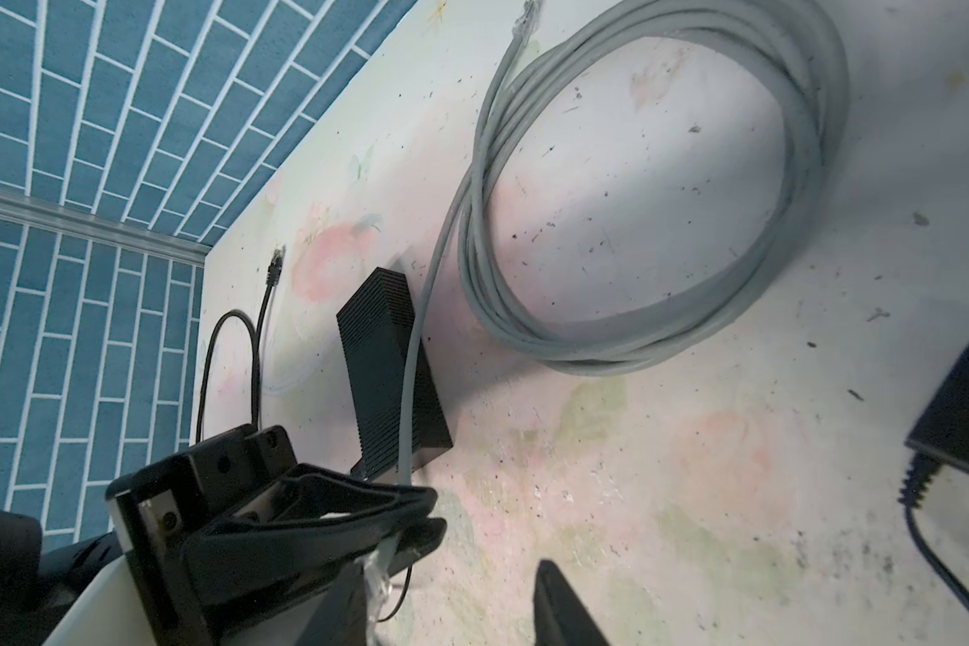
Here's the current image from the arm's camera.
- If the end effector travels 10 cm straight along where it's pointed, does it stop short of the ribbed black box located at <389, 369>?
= yes
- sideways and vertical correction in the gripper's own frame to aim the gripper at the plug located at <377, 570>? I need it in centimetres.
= left: 1.9, then down: 3.2
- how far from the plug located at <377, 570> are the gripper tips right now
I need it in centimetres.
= 4.6
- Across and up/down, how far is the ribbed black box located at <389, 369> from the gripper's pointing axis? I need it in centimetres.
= left: 3.4, then down: 7.0
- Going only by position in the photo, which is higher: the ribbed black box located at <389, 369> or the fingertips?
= the ribbed black box located at <389, 369>
